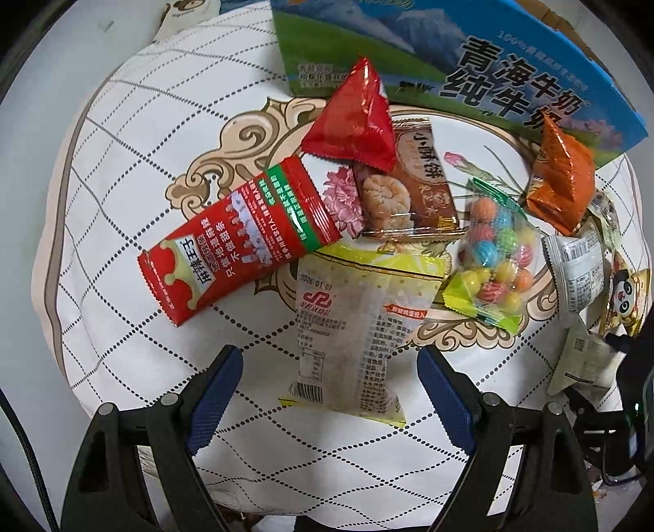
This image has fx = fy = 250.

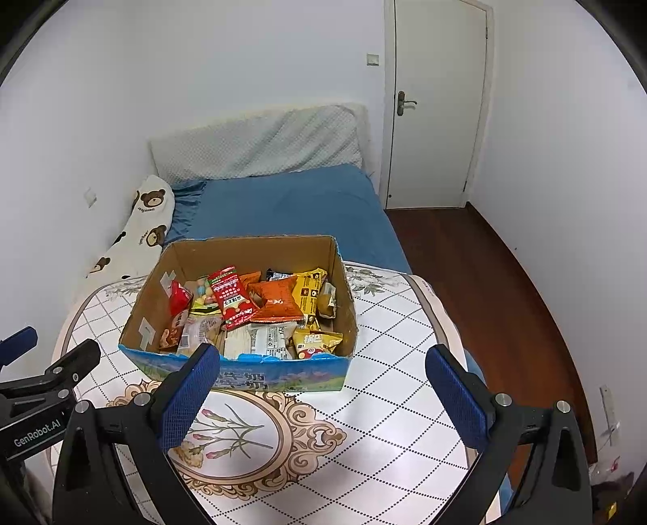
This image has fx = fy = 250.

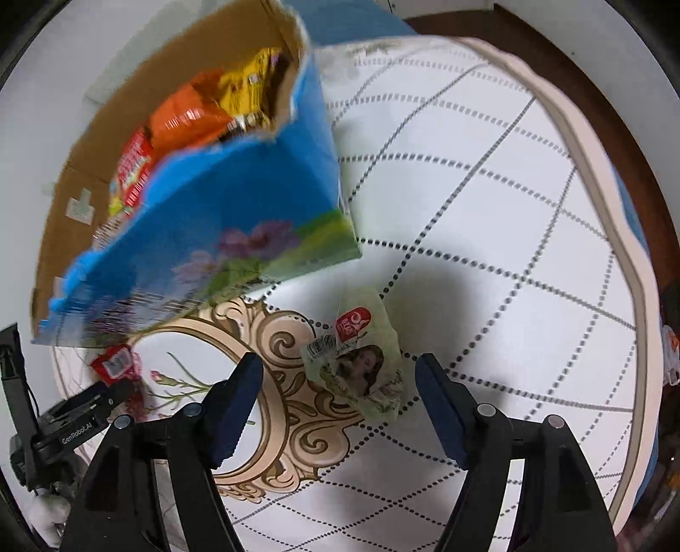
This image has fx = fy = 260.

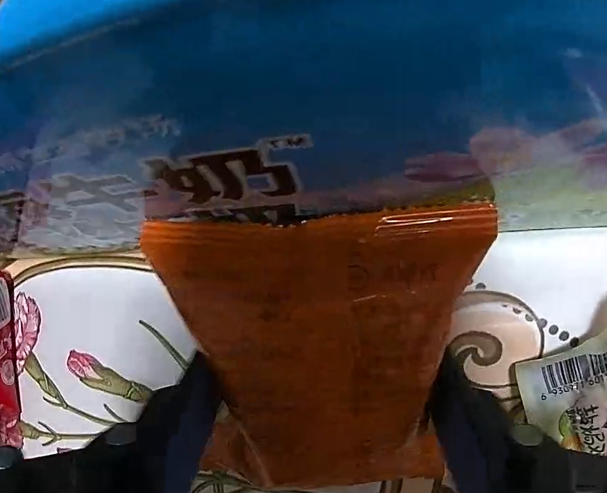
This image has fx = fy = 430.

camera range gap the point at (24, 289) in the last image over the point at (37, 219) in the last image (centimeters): 6.0
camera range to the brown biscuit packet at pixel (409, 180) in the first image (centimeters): 14.0
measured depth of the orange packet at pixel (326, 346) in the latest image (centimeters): 8.6
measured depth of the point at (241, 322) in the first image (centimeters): 15.8
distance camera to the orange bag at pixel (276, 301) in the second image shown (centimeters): 37.0
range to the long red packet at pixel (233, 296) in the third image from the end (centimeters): 40.9
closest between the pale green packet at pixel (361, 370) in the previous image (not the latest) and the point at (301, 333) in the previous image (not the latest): pale green packet at pixel (361, 370) in the previous image (not the latest)
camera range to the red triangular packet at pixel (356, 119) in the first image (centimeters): 11.7
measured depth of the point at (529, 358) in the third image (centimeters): 11.8
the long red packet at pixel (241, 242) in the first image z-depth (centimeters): 14.2
